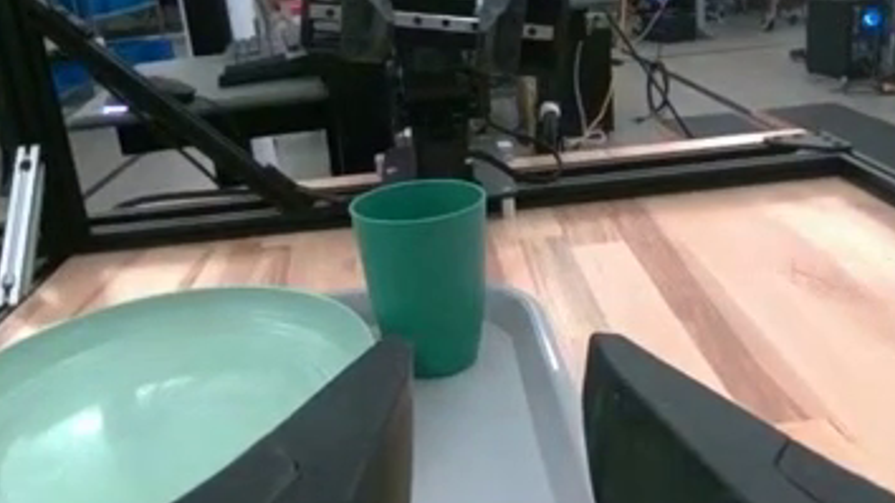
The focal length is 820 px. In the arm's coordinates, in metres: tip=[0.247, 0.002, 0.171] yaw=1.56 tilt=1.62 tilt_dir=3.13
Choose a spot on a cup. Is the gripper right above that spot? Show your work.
Cup: pixel (415, 236)
Where the gripper would land: below the picture
Error right in the picture ≈ -0.023 m
Error up in the picture ≈ 0.319 m
Picture right, in the arm's axes = (cos(yaw), sin(yaw)) = (cos(1.56), sin(1.56)) = (0.011, 1.000)
Picture up, in the arm's axes = (-sin(yaw), cos(yaw)) = (-1.000, 0.011)
Move = error right * picture right + error up * picture up = -0.023 * (0.011, 1.000) + 0.319 * (-1.000, 0.011) = (-0.319, -0.019) m
Target = tip + move = (0.247, 0.002) + (-0.319, -0.019) = (-0.072, -0.017) m
Length of the move = sqrt((-0.319)^2 + (-0.019)^2) = 0.320 m
Lined up (within 0.02 m)? 0.320 >= 0.02, so no
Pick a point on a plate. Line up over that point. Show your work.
Plate: pixel (99, 418)
Where the gripper would land: below the picture
Error right in the picture ≈ -0.218 m
Error up in the picture ≈ 0.322 m
Picture right, in the arm's axes = (cos(yaw), sin(yaw)) = (cos(1.56), sin(1.56)) = (0.011, 1.000)
Picture up, in the arm's axes = (-sin(yaw), cos(yaw)) = (-1.000, 0.011)
Move = error right * picture right + error up * picture up = -0.218 * (0.011, 1.000) + 0.322 * (-1.000, 0.011) = (-0.324, -0.214) m
Target = tip + move = (0.247, 0.002) + (-0.324, -0.214) = (-0.077, -0.212) m
Length of the move = sqrt((-0.324)^2 + (-0.214)^2) = 0.388 m
Lined up before moving (within 0.02 m)? 0.388 >= 0.02, so no
